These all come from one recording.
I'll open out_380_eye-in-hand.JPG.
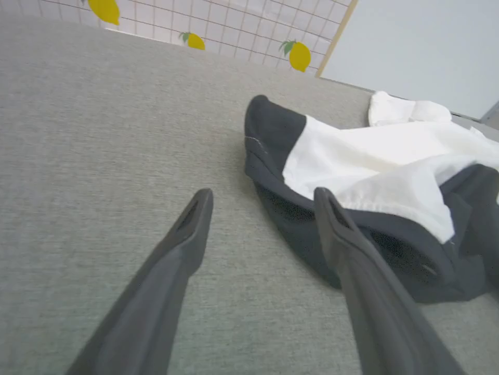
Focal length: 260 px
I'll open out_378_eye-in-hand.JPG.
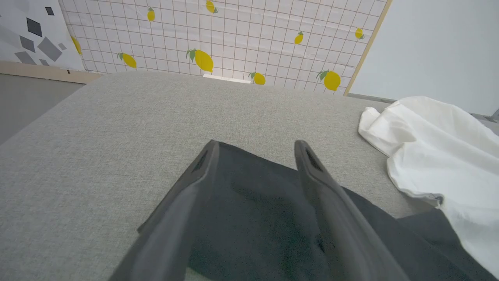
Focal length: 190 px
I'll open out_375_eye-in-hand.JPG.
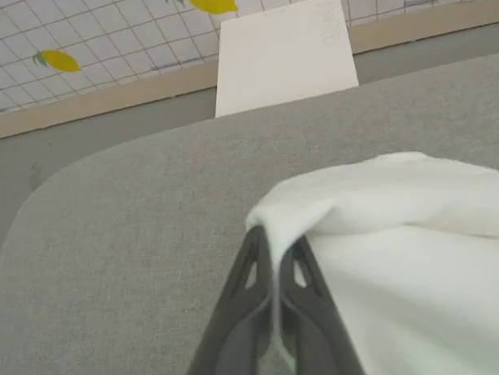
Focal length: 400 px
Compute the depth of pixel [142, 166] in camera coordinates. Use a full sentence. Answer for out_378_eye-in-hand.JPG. The camera sees pixel [142, 166] at a depth of 7.5 in.
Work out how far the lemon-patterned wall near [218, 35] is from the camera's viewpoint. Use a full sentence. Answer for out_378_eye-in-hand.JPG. From the lens, the lemon-patterned wall near [218, 35] is about 30.5 in away.
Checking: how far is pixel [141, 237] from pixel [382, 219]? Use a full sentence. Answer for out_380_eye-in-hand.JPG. The segment joining pixel [141, 237] and pixel [382, 219] has a length of 5.3 in.
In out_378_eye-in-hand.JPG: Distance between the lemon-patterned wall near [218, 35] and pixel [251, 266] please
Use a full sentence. The lemon-patterned wall near [218, 35] and pixel [251, 266] sit about 32.3 in from each other.
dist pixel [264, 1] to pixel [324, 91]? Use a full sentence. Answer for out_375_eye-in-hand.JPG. The straight-line distance between pixel [264, 1] and pixel [324, 91] is 9.9 in.
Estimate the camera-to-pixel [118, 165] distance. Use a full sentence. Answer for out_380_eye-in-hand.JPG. Pixel [118, 165] sits 6.5 in from the camera.
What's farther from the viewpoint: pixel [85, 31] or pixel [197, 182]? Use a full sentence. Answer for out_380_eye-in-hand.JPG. Of the pair pixel [85, 31] and pixel [197, 182], the one farther out is pixel [85, 31].
